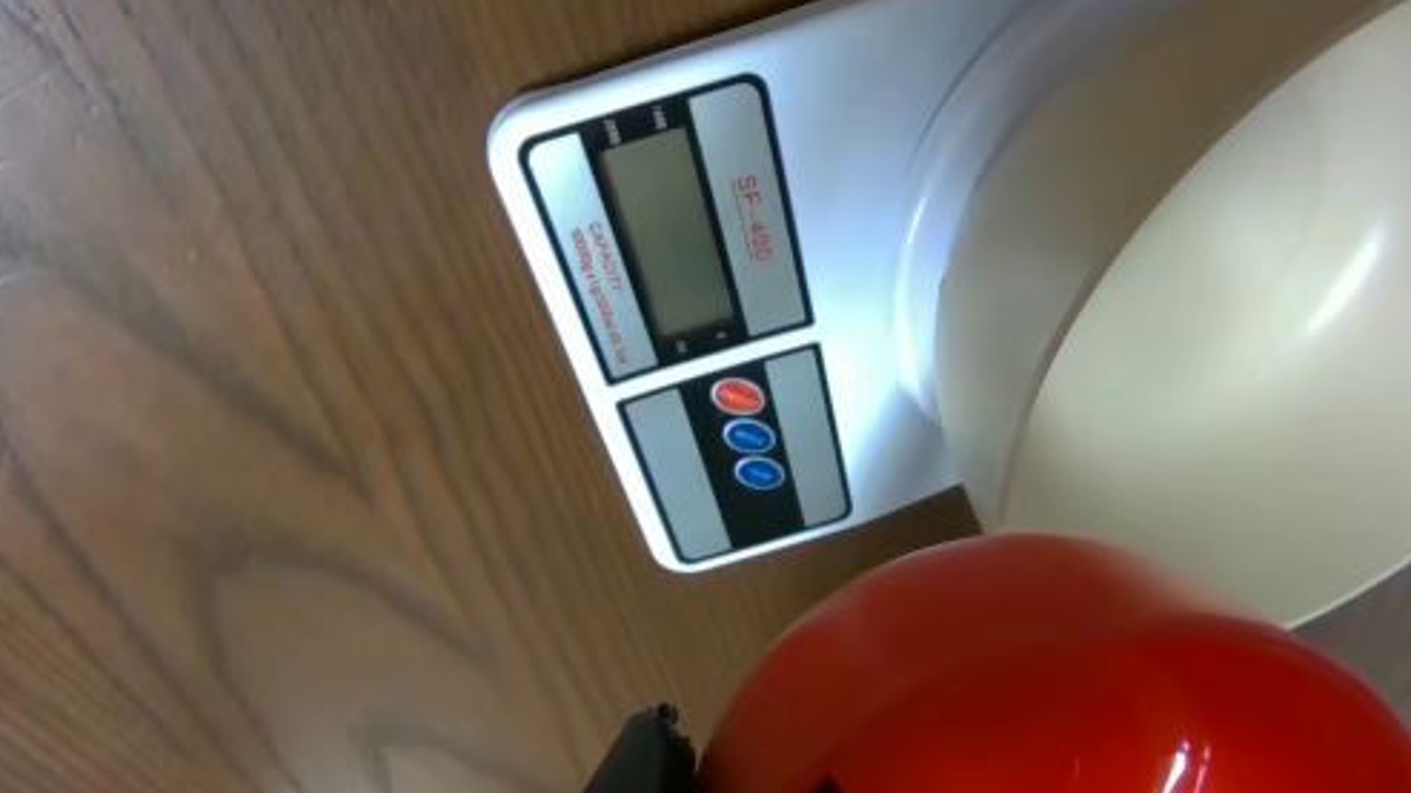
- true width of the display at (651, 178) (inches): 0.8
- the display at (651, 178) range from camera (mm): 208
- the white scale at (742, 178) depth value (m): 0.213
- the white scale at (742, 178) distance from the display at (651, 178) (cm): 2.1
